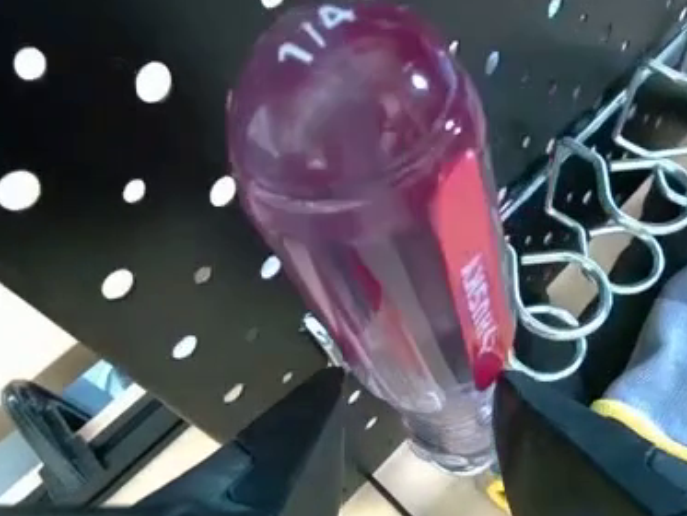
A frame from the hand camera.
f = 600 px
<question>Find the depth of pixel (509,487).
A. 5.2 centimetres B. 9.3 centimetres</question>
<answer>B.</answer>
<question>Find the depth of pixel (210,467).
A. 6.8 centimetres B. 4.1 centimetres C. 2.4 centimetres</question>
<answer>A.</answer>
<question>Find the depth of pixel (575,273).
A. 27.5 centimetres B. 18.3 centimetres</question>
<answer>A.</answer>
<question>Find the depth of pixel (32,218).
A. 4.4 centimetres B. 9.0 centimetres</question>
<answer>B.</answer>
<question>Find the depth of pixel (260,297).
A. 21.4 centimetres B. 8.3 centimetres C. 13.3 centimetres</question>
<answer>C.</answer>
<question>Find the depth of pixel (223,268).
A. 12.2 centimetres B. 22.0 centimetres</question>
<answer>A.</answer>
